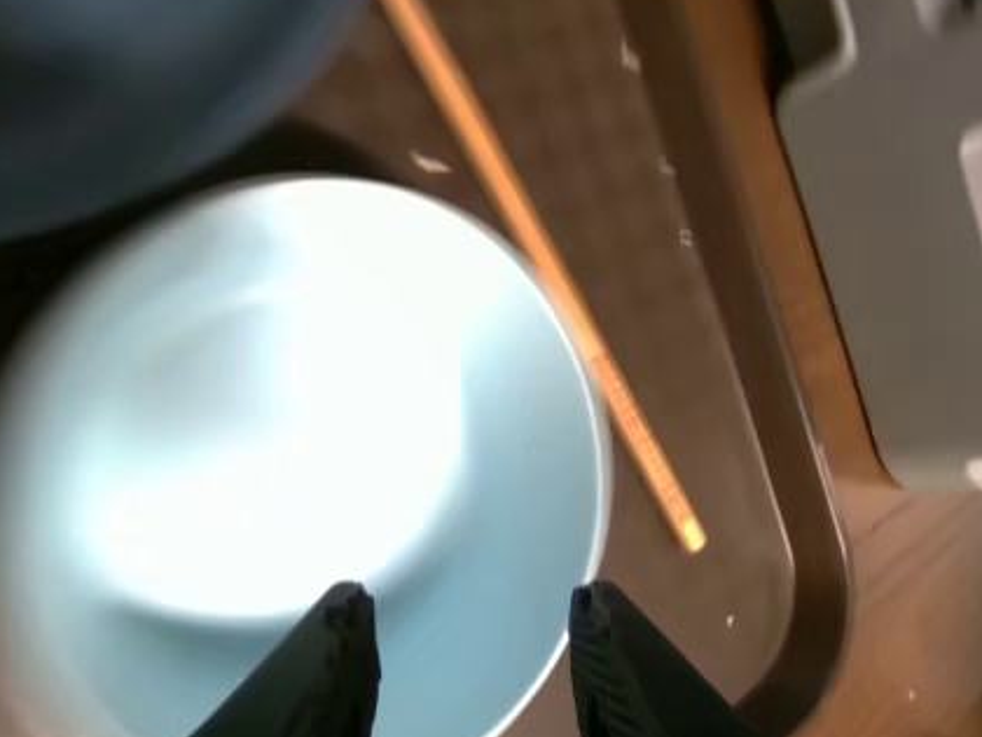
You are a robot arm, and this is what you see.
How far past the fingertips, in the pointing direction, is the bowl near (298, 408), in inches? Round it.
4 inches
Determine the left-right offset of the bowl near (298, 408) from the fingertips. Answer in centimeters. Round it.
left by 4 centimeters
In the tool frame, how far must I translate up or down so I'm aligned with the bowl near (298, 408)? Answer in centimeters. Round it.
down by 2 centimeters
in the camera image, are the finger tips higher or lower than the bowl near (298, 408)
lower
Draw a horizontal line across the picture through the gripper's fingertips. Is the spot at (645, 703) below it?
yes
